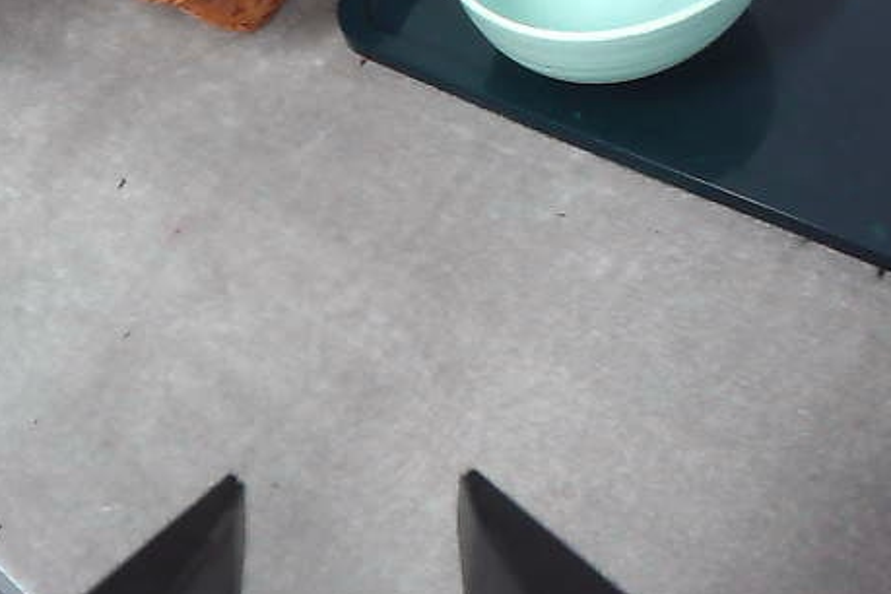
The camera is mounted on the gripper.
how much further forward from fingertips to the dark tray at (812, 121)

7.9 inches

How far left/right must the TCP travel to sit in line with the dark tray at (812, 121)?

right by 6.3 inches

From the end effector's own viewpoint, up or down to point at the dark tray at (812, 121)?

up

